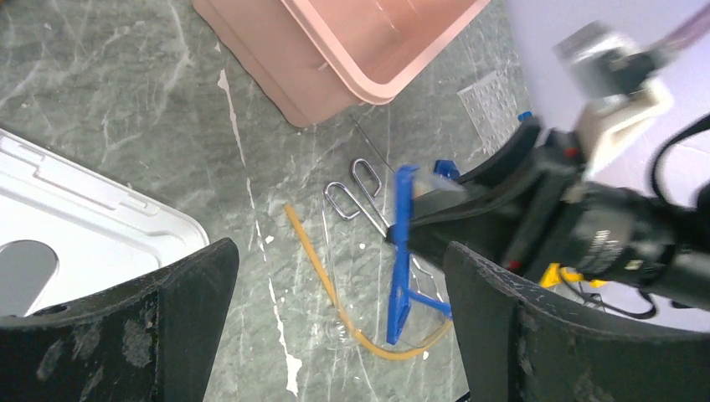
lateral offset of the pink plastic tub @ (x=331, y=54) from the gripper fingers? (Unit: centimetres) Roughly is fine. Left 1 cm.
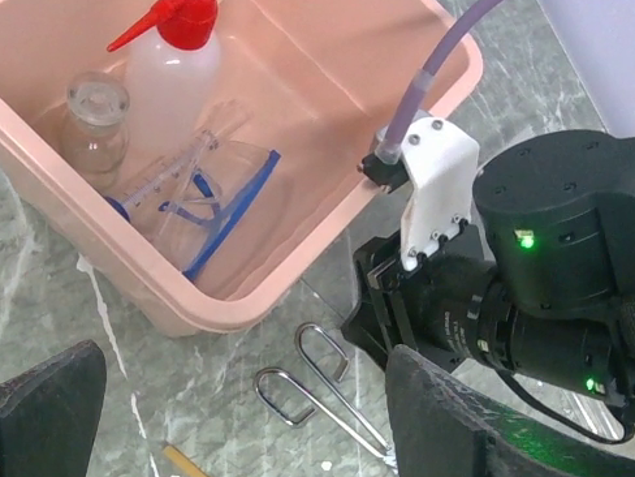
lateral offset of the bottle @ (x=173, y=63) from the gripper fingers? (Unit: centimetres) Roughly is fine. Left 5 cm.
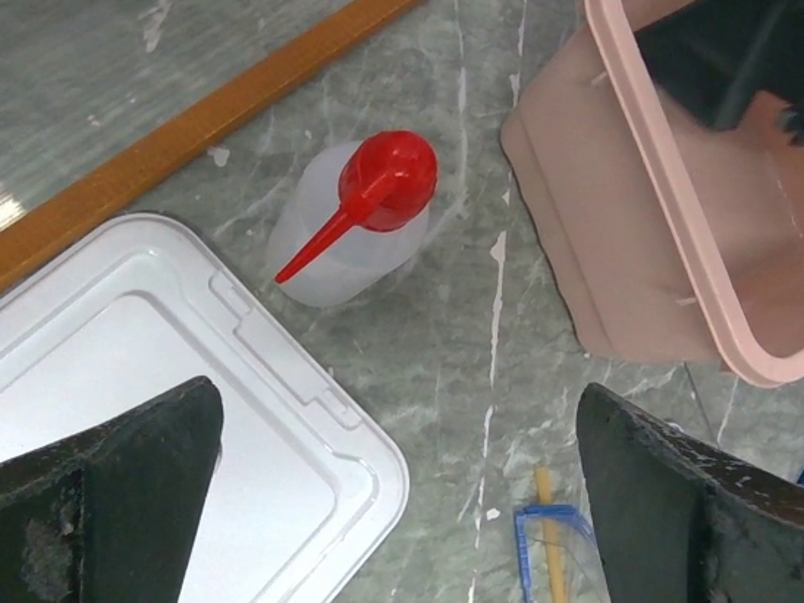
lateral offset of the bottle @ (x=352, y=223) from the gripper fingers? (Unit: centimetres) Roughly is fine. Left 2 cm.
